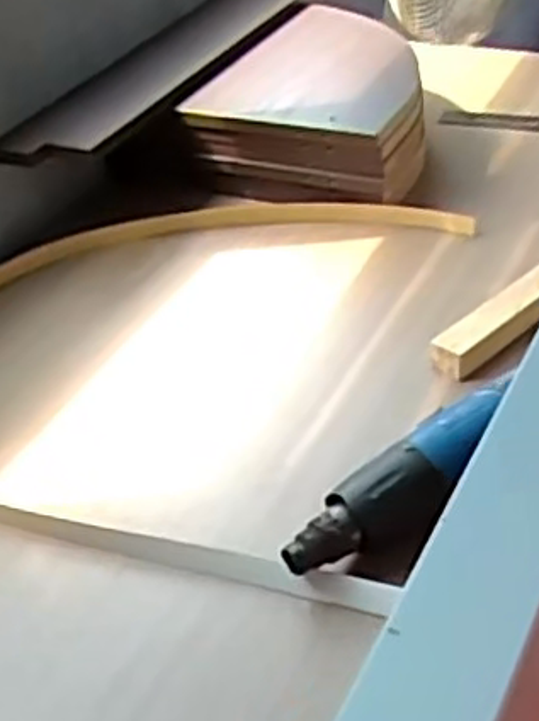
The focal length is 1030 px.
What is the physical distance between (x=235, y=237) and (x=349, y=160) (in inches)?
6.10

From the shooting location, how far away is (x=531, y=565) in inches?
5.48

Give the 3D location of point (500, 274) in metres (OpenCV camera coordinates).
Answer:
(0.234, -0.086, 1.042)

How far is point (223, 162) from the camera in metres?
1.249

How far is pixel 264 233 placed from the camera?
1191mm

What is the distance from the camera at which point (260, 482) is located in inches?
33.22

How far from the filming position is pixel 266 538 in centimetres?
78.3

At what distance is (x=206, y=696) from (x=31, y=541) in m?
0.208

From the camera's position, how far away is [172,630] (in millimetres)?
745

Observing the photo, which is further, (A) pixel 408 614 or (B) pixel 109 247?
(B) pixel 109 247

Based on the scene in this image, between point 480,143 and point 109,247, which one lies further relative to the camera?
point 480,143

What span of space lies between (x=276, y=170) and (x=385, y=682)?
113.1 cm

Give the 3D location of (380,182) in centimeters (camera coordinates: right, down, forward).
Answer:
(12.6, -20.0, 117.8)

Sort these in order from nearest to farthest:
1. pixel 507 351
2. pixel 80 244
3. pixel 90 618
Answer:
pixel 90 618 < pixel 507 351 < pixel 80 244

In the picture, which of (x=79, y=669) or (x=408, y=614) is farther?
(x=79, y=669)

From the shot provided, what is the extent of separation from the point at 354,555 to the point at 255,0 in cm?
96.0

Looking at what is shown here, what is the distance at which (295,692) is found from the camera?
2.255 ft

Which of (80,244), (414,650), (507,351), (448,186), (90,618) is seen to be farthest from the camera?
(448,186)

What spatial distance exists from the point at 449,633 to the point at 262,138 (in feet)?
3.633

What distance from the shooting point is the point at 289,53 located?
1382 mm

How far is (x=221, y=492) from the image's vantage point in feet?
2.728

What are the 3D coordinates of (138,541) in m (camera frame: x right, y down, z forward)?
(-0.100, 0.140, 0.795)

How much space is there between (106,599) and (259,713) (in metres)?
0.159
